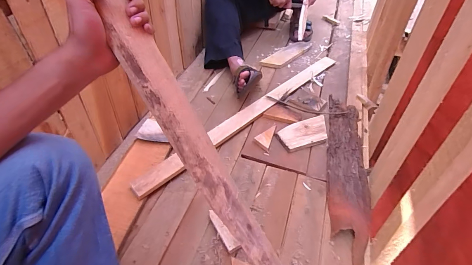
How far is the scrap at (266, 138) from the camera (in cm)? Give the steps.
Opposite edges: (275, 126), (259, 146)
True size ≈ 8.4 cm
Size in pixels = √((275 - 259)² + (146 - 126)²) = 26 px
Focal length ≈ 280 px
Distance = focal length × true size / size in pixels = 280 × 8.4 / 26 = 90.5 cm
